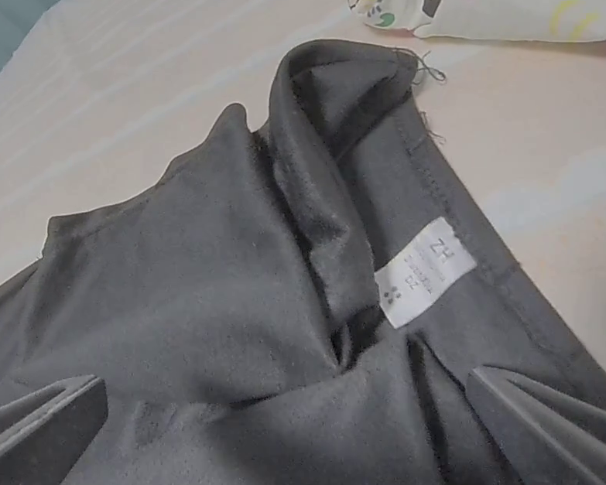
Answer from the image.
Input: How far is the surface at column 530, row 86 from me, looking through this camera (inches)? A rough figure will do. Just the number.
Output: 5
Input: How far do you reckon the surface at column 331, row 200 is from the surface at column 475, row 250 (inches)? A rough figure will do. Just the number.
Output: 2
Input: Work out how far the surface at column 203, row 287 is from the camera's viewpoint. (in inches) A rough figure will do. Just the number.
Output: 5
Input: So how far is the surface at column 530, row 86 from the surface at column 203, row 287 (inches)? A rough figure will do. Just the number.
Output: 5
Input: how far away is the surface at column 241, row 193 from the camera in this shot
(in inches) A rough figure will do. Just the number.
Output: 6
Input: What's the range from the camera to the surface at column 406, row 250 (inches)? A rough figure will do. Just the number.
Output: 5
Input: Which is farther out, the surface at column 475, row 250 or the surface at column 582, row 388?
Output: surface at column 475, row 250
